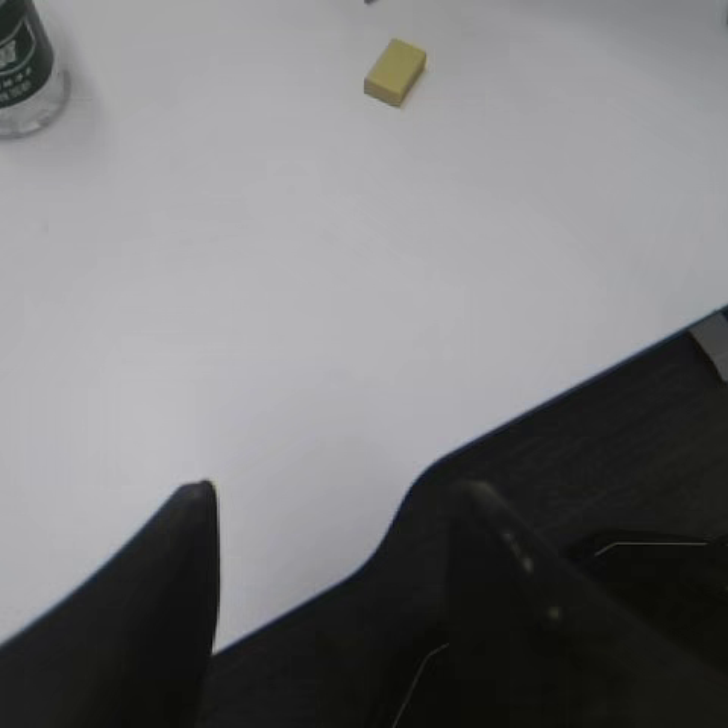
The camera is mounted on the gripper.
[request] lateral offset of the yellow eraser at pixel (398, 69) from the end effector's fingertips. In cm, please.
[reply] 4 centimeters right, more or less.
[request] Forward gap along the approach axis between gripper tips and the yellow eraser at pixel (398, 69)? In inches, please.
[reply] 12 inches or so.
